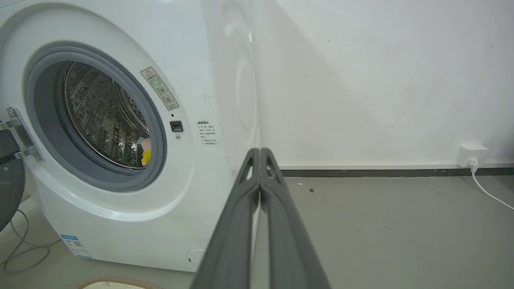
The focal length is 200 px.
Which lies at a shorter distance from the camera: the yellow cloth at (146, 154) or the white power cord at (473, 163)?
The nearer to the camera, of the yellow cloth at (146, 154) and the white power cord at (473, 163), is the yellow cloth.

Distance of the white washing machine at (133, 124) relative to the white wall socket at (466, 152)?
In the real scene, the white wall socket at (466, 152) and the white washing machine at (133, 124) are separated by 139.7 cm, point to point.

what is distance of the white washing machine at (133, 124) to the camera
Seen from the camera, the white washing machine at (133, 124) lies at a depth of 79.2 cm.

